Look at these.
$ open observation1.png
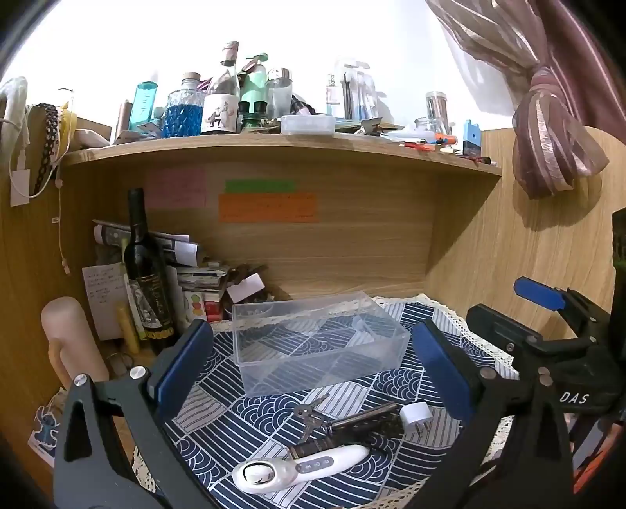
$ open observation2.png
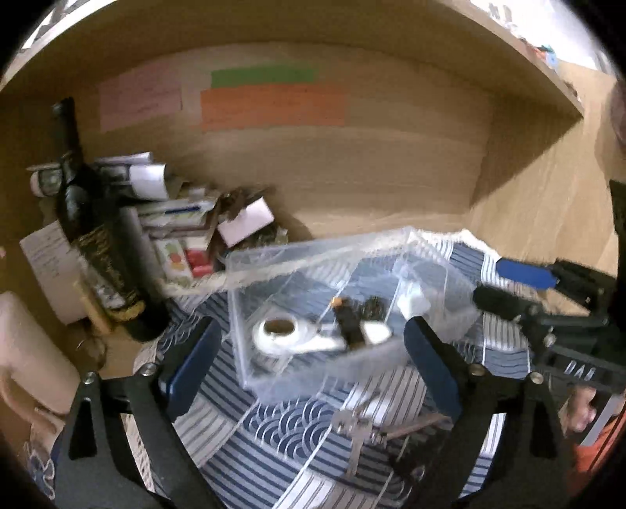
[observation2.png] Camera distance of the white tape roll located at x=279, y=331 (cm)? 22.7 cm or so.
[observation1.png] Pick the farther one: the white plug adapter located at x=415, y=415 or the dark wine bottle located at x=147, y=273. The dark wine bottle is farther.
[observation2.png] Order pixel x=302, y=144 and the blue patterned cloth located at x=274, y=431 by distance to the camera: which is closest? Should be the blue patterned cloth located at x=274, y=431.
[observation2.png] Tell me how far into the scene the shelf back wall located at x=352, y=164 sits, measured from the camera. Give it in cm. Approximately 35.8 cm.
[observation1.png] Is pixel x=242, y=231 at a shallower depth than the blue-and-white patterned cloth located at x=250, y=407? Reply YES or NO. NO.
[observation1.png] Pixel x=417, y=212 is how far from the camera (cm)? It's 55.7 cm away.
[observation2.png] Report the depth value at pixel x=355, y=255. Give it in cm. It's 37.5 cm away.
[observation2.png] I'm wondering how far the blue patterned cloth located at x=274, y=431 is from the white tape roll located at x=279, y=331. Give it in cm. roughly 10.1 cm
